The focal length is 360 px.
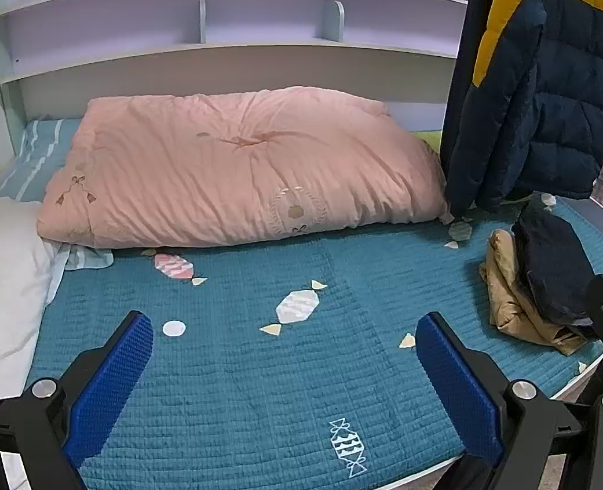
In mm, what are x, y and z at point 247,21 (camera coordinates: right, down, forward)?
(-183, -782, 1069)

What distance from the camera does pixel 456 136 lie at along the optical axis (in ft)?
2.709

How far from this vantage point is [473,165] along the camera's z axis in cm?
73.2

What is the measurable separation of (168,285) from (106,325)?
6.13 inches

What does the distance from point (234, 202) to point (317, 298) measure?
26.2 centimetres

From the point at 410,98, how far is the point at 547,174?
29.73 inches

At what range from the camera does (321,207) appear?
776 mm

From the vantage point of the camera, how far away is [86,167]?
703 millimetres

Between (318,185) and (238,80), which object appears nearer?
(318,185)

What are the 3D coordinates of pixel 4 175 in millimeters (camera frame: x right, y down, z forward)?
(-982, -212, 864)

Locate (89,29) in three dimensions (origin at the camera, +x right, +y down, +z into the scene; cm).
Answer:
(-72.9, -73.6, 90.6)

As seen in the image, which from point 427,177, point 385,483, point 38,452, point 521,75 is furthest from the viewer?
point 427,177

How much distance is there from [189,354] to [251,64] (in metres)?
1.007

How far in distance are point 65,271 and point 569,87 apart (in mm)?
1336

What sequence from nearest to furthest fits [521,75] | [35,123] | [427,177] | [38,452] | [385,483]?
1. [38,452]
2. [385,483]
3. [521,75]
4. [427,177]
5. [35,123]

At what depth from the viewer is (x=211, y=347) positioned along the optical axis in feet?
1.901

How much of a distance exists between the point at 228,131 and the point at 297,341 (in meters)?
0.532

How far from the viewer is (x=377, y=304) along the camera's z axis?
679 mm

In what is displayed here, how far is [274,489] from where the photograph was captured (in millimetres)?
396

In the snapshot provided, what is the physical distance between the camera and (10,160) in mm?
955

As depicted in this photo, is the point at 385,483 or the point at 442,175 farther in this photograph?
the point at 442,175

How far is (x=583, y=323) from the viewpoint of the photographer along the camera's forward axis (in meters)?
0.543

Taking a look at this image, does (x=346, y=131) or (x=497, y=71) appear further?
(x=346, y=131)
